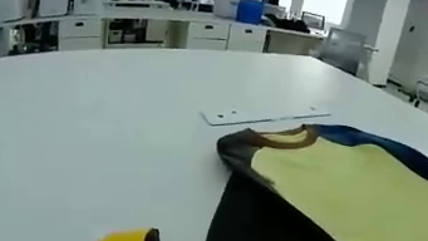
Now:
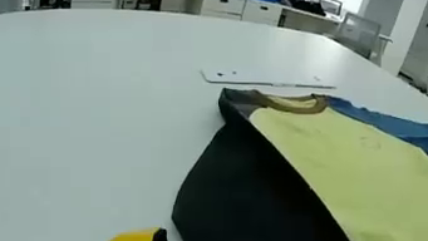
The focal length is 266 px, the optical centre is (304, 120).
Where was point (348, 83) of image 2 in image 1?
[342, 108]
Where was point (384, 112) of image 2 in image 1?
[377, 135]
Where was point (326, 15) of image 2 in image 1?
[311, 32]
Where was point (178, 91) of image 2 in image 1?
[183, 137]
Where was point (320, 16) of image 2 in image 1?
[305, 34]
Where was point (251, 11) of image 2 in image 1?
[236, 36]
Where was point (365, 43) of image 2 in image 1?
[351, 55]
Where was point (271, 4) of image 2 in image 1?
[255, 26]
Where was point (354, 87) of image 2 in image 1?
[348, 111]
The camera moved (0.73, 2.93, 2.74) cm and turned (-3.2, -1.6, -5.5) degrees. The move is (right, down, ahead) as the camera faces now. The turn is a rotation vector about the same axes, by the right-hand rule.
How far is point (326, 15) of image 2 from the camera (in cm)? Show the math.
Same point in image 1: (311, 32)
Lens distortion: too large to triangulate
Depth by eye ≈ 290.1 cm
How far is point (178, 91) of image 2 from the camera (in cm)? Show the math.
Same point in image 1: (183, 137)
Lens distortion: too large to triangulate
Depth by eye ≈ 35.1 cm
